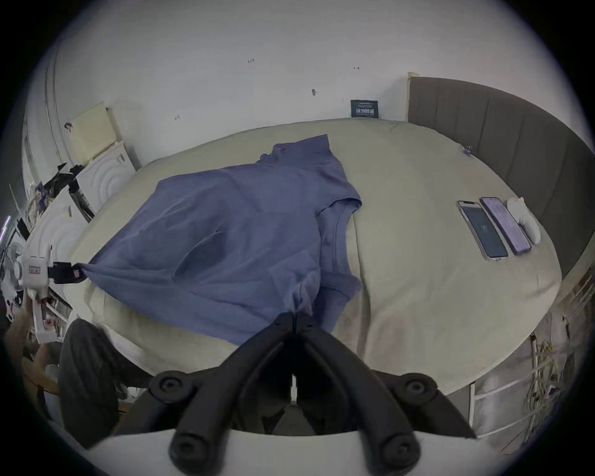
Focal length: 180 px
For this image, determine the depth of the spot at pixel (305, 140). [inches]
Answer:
17.2 inches
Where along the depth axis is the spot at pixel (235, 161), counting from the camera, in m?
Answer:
0.524 meters
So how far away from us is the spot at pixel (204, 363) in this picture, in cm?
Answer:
15.3 centimeters
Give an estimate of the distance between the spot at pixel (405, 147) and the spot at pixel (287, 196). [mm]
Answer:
429 millimeters
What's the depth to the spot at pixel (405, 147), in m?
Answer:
0.436 meters
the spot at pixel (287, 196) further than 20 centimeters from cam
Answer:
Yes
